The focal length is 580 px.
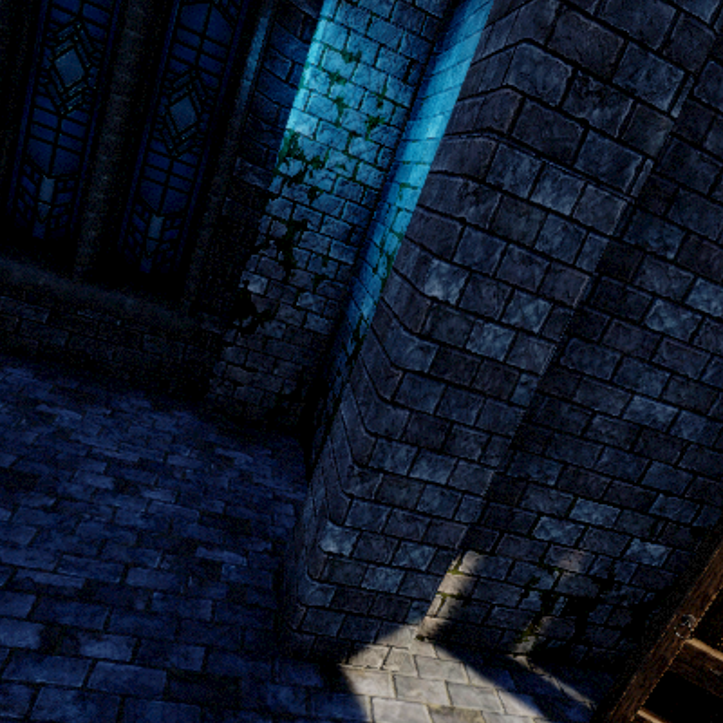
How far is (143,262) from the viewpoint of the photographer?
604 cm

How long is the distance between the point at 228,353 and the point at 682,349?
4.03m

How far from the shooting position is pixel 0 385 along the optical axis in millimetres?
5100

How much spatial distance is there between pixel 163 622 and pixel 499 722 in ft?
6.93

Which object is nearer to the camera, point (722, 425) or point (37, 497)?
point (722, 425)

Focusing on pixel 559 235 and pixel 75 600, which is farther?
pixel 75 600

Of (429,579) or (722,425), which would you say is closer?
(429,579)

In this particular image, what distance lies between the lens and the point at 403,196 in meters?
5.03

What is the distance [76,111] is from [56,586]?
14.2 feet

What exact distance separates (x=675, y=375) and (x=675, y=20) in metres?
1.89

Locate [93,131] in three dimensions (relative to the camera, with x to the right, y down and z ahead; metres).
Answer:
(-2.48, -2.12, 5.61)

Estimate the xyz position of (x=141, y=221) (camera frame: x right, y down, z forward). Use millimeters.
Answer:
(-2162, -1369, 5919)

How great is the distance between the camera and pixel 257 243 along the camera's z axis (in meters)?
5.51

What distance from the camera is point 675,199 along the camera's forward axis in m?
3.09

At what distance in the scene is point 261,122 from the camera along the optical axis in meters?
5.45

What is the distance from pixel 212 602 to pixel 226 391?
8.85 feet

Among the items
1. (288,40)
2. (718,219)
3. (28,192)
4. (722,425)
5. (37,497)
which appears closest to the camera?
(718,219)

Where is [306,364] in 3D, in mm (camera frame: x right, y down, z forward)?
(-548, 45, 5955)

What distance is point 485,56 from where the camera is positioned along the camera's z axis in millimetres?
2959

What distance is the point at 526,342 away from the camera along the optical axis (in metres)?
2.90

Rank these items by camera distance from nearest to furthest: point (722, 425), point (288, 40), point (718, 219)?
1. point (718, 219)
2. point (722, 425)
3. point (288, 40)

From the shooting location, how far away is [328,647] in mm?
3365

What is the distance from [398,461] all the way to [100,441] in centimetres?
294
